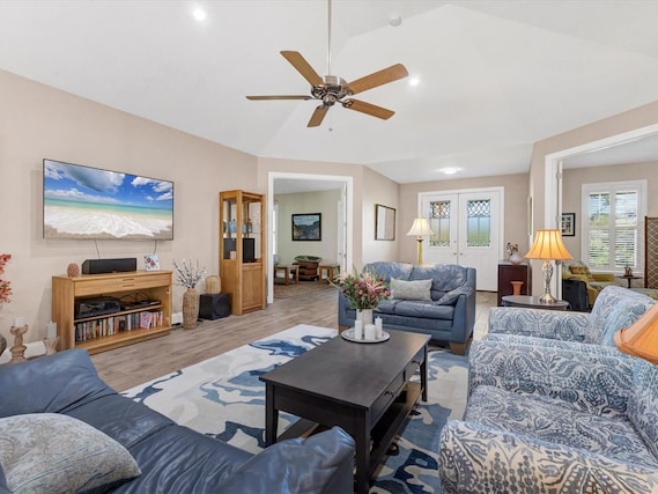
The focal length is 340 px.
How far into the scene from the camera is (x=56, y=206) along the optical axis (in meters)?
3.45

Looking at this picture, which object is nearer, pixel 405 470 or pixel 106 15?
pixel 405 470

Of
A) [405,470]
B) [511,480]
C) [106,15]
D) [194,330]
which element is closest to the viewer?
[511,480]

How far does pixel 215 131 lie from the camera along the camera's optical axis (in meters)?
4.97

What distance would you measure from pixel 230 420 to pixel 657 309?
7.24ft

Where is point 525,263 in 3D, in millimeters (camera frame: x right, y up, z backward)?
(3318, -274, -5806)

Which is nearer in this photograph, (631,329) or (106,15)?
(631,329)

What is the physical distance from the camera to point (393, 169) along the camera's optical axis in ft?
23.0

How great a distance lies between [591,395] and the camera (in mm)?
1599

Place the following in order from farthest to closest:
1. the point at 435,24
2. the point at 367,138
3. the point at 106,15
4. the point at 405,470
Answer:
the point at 367,138
the point at 435,24
the point at 106,15
the point at 405,470

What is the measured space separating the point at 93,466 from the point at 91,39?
12.1ft

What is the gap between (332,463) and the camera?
793mm

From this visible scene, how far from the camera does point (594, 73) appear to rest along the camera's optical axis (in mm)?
3467

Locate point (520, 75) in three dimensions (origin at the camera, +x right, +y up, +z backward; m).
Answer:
(2.15, 1.91, -3.85)

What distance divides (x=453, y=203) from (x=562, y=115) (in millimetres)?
3967

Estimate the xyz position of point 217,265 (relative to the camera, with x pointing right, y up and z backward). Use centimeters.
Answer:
(-175, -29, -542)

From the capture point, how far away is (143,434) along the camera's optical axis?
1.36 m

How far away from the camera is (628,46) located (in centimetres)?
291

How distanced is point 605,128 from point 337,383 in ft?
14.0

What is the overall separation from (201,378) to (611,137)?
4.86 meters

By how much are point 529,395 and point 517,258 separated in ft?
15.0

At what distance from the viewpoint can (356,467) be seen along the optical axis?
157 centimetres

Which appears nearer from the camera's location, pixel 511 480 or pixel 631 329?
pixel 631 329
